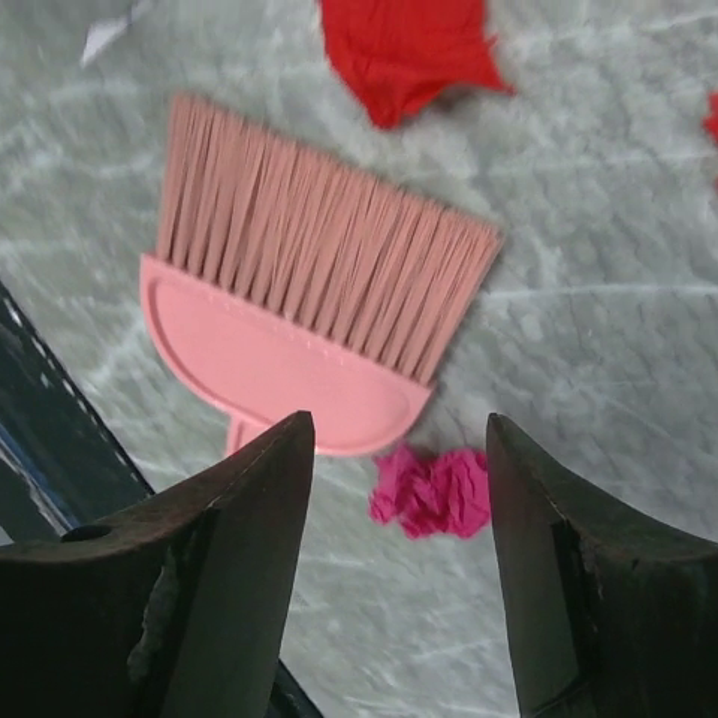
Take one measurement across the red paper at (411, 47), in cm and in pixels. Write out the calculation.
True size ≈ 4.3 cm
Edge pixels: (336, 70), (482, 26)
Size in pixels = √((482 − 336)² + (70 − 26)²) = 152 px
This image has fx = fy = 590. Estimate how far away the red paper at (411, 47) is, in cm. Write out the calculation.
Depth = focal length × true size / size in pixels = 590 × 4.3 / 152 = 16.7 cm
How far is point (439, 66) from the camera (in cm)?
16.3
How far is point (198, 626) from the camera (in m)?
0.072
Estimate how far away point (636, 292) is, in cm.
18.6
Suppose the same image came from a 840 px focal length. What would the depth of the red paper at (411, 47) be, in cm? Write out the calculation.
Depth = focal length × true size / size in pixels = 840 × 4.3 / 152 = 23.8 cm
